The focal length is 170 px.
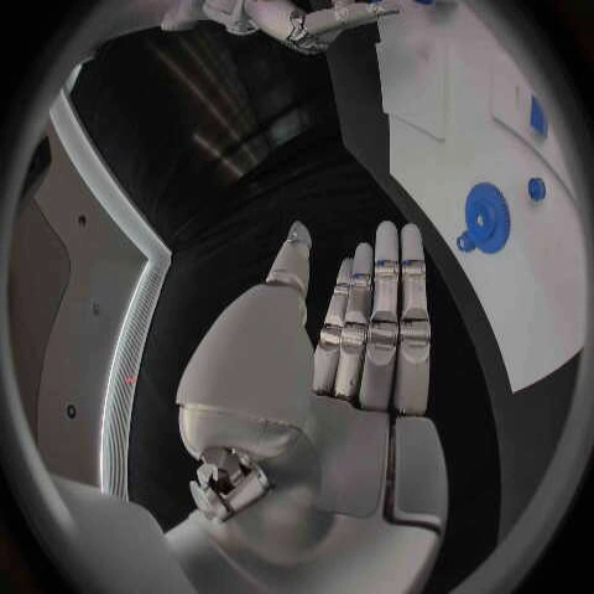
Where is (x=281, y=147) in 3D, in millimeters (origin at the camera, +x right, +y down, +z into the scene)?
(-142, -921, 1093)

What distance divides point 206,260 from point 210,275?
7.08 inches

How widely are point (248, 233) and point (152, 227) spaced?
3.850 ft

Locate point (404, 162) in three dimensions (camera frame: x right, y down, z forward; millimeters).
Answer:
(200, -209, 249)

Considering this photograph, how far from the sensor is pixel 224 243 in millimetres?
1266

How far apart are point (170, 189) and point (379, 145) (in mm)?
1620

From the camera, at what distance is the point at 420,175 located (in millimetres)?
215

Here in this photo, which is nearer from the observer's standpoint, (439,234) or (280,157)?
(439,234)

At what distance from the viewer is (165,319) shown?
3.892 feet

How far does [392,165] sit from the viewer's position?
0.296 m

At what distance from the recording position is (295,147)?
1081 mm

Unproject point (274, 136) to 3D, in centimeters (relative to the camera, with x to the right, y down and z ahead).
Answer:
(-19.0, -94.8, 101.5)

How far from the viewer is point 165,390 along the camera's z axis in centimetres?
93.3

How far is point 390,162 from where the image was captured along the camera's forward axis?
0.998ft

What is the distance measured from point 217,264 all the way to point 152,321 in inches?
34.42

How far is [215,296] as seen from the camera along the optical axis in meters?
1.077

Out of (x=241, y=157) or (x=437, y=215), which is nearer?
(x=437, y=215)

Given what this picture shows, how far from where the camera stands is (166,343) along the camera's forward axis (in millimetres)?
1084

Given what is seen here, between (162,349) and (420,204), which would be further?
(162,349)

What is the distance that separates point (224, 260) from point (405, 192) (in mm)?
1196

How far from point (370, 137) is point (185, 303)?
1425 mm
